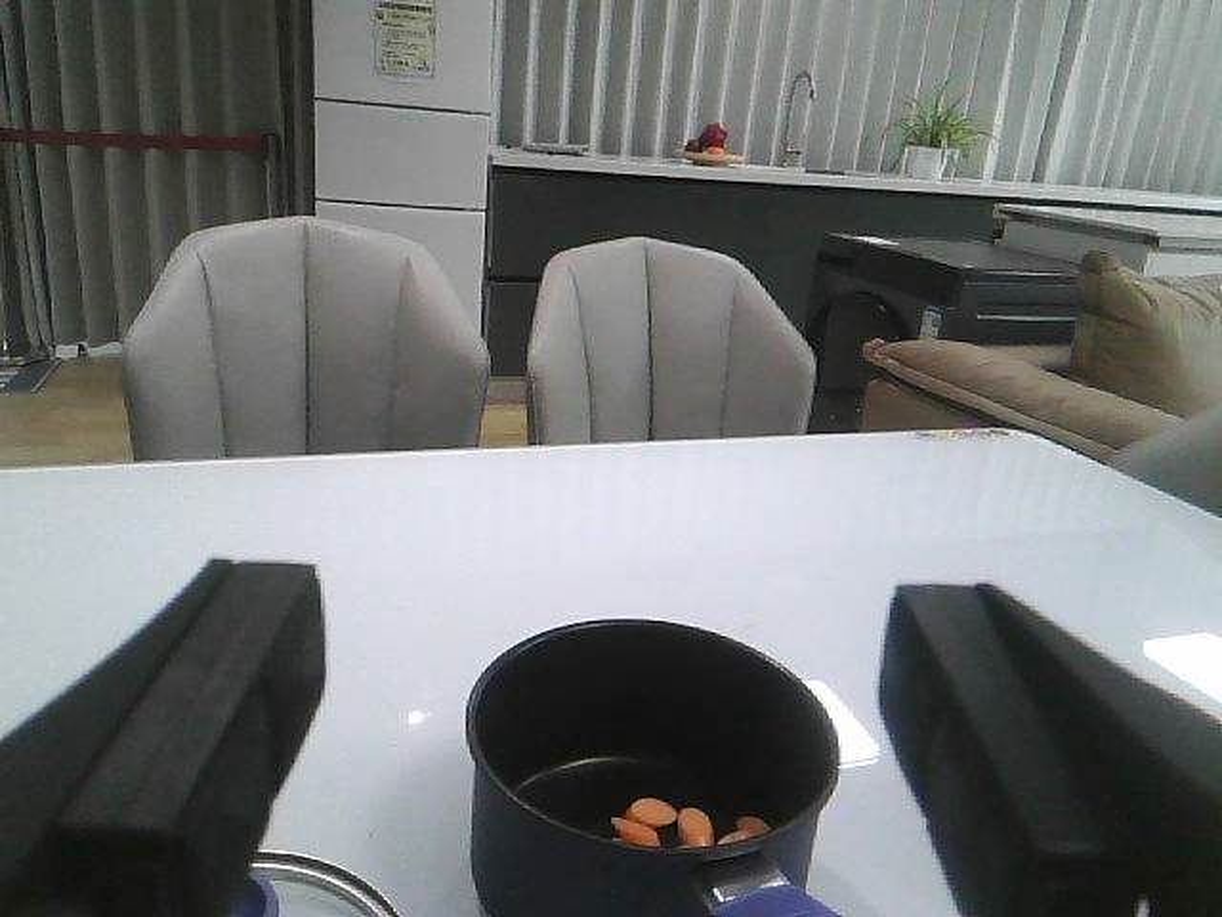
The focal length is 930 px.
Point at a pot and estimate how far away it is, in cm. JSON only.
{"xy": [600, 715], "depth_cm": 51.4}
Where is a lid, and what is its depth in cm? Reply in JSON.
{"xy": [291, 883], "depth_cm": 42.9}
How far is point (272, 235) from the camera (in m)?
1.36
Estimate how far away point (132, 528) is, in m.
0.76
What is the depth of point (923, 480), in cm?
100.6
